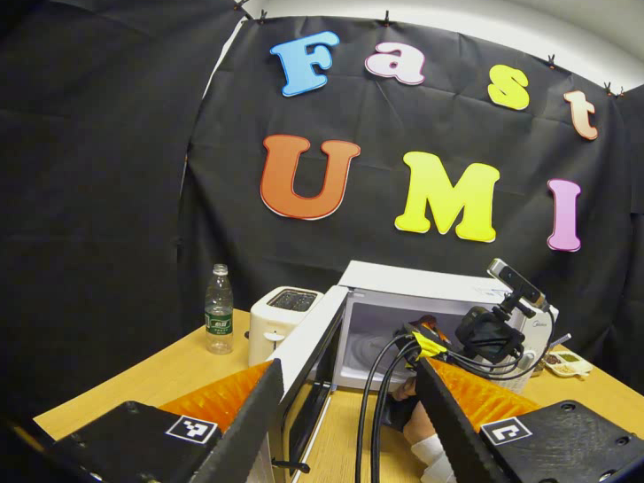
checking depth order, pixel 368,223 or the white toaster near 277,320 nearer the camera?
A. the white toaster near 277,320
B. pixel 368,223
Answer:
A.
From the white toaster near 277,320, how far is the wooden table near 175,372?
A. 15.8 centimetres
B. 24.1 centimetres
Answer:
B.
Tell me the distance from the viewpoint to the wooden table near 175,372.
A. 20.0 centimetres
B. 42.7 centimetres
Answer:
B.
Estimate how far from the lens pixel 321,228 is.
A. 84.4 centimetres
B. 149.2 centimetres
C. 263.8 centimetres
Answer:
A.
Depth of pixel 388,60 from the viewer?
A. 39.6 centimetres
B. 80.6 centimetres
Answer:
B.
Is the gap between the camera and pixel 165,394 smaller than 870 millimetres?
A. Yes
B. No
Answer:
A.
